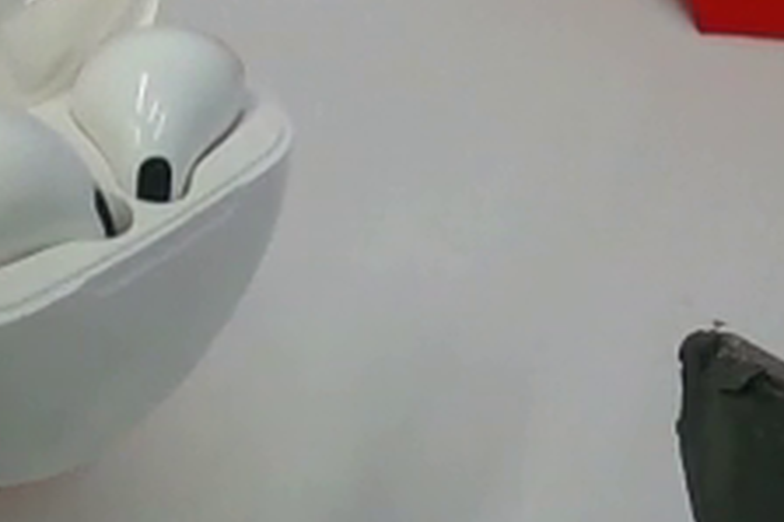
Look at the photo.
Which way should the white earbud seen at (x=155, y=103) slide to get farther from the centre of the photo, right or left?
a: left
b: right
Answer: a
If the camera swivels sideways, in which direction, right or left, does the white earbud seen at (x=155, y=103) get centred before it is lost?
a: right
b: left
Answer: b
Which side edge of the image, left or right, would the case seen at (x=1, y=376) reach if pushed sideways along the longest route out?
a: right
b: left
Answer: a
